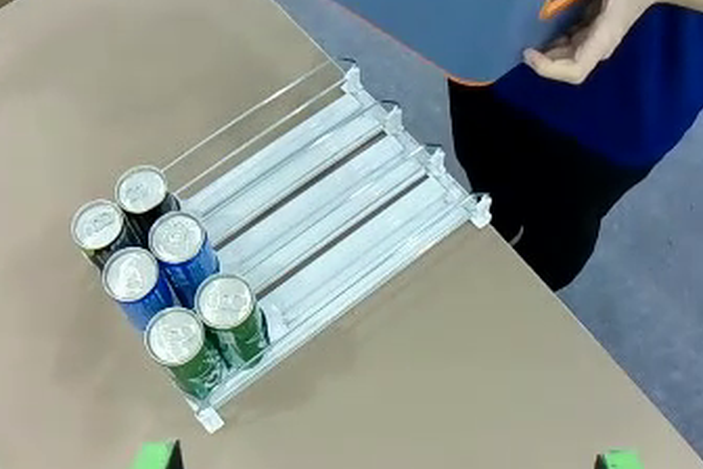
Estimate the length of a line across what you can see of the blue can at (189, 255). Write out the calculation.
Real span ≈ 4.5 cm
Edges: (164, 270), (208, 244)
Span in pixels = √((208 - 164)² + (270 - 244)²) = 51 px
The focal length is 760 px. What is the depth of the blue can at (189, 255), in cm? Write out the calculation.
Distance from the camera = focal length × real span / span in pixels = 760 × 4.5 / 51 = 67.1 cm
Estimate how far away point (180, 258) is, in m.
0.653
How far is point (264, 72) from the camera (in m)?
0.911
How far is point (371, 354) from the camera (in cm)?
76.4
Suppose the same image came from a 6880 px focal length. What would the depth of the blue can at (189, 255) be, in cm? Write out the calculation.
Distance from the camera = focal length × real span / span in pixels = 6880 × 4.5 / 51 = 607.1 cm
